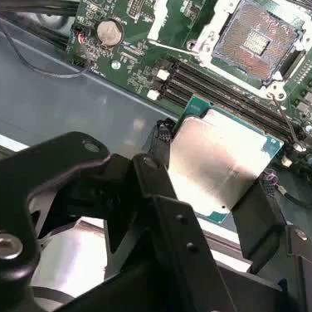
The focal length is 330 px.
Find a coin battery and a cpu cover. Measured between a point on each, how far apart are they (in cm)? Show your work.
Coin battery: at (110, 31), depth ≈ 27.2 cm
Cpu cover: at (161, 21), depth ≈ 22.8 cm
Offset in the image plane ≈ 4.8 cm
Depth offset = 27.2 - 22.8 = 4.4 cm
Total distance = √(offset in the image plane² + depth offset²) = √(4.8² + 4.4²) = 6.5 cm
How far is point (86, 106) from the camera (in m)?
0.257
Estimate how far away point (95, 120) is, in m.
0.248
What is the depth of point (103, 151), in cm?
10.8
